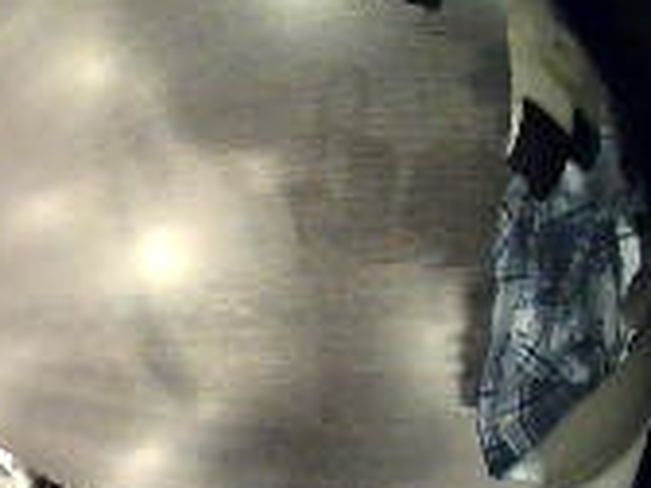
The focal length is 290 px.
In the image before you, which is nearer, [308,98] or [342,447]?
[308,98]

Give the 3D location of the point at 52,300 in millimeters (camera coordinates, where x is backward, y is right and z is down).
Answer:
(-139, -186, 33)

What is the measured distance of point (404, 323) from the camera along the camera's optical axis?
15.0 cm

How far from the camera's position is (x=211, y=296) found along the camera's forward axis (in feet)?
0.47

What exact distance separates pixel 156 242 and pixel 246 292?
0.179 feet

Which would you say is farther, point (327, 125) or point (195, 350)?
point (195, 350)

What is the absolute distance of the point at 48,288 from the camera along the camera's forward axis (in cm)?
13.7

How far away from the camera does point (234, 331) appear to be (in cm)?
14.9

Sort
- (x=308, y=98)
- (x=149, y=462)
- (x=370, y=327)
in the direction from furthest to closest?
(x=149, y=462) → (x=370, y=327) → (x=308, y=98)

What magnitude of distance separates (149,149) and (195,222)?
44 mm

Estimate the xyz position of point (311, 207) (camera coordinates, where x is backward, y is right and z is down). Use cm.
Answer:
(-13.7, -0.6, -1.6)

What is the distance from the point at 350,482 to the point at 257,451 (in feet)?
0.23

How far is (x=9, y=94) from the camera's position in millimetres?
107

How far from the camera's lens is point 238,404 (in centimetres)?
16.0

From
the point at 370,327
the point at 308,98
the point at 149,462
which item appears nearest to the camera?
the point at 308,98

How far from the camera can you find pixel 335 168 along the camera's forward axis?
5.27 inches

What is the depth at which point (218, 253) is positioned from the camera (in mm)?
139

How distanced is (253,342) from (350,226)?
0.08 metres

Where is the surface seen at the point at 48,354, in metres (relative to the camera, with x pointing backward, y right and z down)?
(-0.149, -0.217, 0.087)

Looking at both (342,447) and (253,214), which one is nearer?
(253,214)

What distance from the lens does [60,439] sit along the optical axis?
176 mm

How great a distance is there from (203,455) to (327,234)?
18.1 cm

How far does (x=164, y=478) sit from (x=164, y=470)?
0.01 meters
